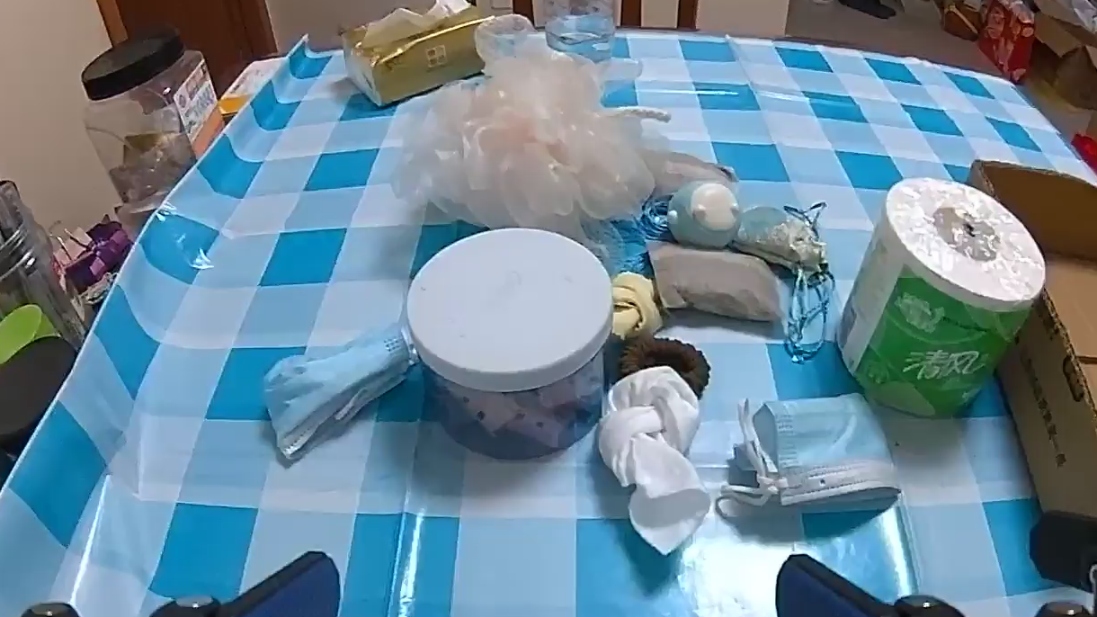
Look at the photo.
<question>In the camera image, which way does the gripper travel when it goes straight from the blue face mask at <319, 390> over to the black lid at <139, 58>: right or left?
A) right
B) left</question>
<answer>B</answer>
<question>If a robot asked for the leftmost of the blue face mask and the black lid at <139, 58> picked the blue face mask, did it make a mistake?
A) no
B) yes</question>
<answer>B</answer>
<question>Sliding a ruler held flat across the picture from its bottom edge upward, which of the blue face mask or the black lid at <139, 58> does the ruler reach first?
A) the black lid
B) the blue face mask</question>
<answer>B</answer>
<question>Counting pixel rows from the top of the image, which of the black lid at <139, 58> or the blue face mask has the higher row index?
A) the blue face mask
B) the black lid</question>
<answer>A</answer>
